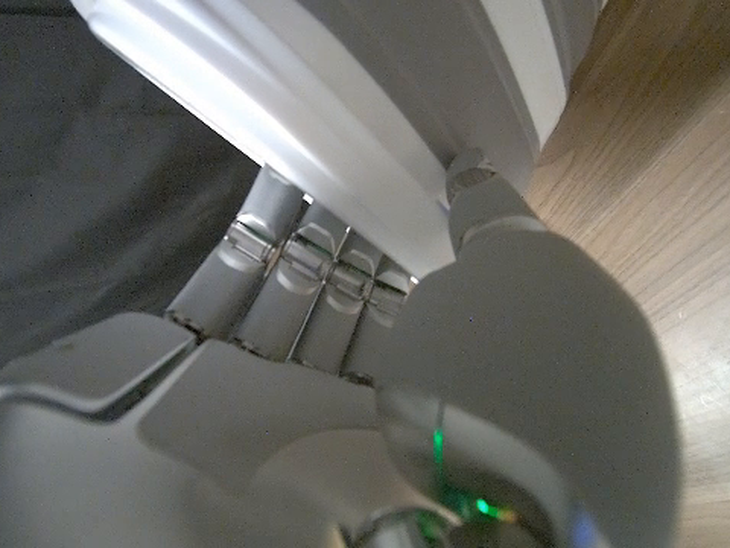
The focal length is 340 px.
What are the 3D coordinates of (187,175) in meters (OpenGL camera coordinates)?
(-0.290, 0.147, -0.541)

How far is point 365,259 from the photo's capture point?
12.3cm

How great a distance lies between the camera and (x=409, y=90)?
10.0 cm

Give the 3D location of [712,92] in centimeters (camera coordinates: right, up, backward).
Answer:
(21.8, 10.5, -22.9)

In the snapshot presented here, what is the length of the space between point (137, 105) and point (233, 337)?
489 mm

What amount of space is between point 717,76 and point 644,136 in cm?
4.4

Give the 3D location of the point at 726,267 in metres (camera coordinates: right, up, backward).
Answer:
(0.241, 0.004, -0.240)

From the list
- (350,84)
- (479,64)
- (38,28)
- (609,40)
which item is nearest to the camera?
(350,84)

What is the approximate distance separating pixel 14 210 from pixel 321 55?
0.583 metres

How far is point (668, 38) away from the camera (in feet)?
0.792

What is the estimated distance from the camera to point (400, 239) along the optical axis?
0.393 ft

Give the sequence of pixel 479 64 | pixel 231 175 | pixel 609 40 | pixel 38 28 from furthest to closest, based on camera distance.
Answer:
1. pixel 231 175
2. pixel 38 28
3. pixel 609 40
4. pixel 479 64

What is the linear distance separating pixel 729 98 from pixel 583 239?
0.120 m

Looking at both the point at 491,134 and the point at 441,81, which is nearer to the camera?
the point at 441,81

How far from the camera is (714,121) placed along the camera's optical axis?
23.1cm

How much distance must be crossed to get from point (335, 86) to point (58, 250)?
1.974ft

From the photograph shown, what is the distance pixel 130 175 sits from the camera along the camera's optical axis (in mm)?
489

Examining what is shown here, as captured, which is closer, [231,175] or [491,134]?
[491,134]

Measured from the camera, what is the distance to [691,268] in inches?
10.10

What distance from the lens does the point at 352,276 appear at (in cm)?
12.0

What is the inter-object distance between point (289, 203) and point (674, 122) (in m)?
0.282

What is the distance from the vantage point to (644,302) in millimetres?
286

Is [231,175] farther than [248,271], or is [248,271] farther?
[231,175]
